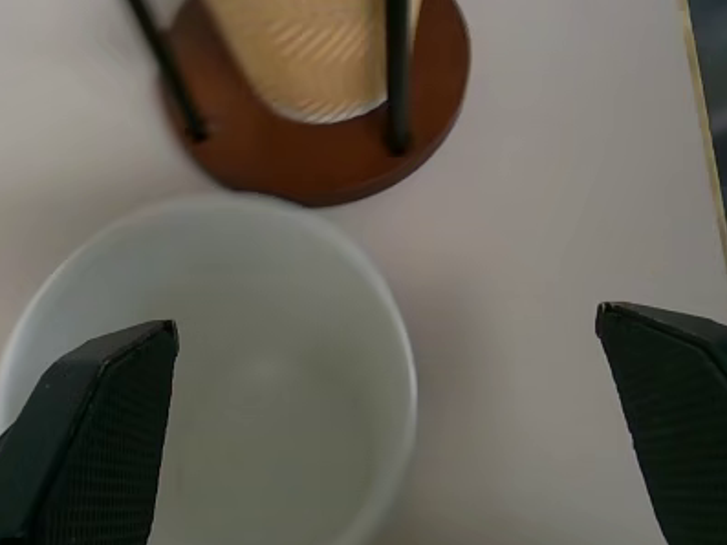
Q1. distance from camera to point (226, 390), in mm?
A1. 198 mm

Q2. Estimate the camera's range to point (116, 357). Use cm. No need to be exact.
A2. 8 cm

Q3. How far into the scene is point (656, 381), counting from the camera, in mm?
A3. 92 mm

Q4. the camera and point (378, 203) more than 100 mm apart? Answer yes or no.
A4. yes

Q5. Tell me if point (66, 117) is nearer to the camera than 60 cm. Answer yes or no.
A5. yes

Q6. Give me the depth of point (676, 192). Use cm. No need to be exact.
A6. 22 cm

